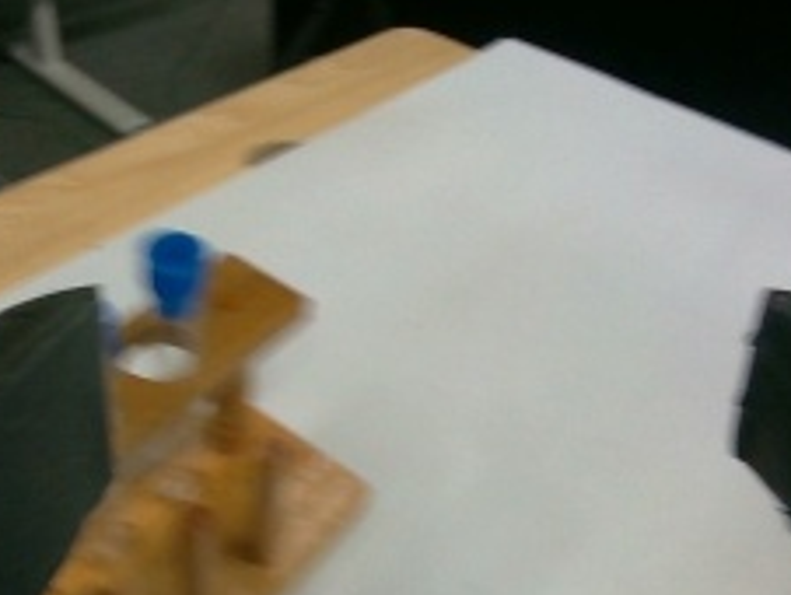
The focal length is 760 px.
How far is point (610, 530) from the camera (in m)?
0.286
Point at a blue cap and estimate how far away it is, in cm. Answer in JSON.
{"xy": [176, 250], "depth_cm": 18.9}
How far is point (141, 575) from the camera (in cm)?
23.7
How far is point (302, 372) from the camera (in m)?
0.329
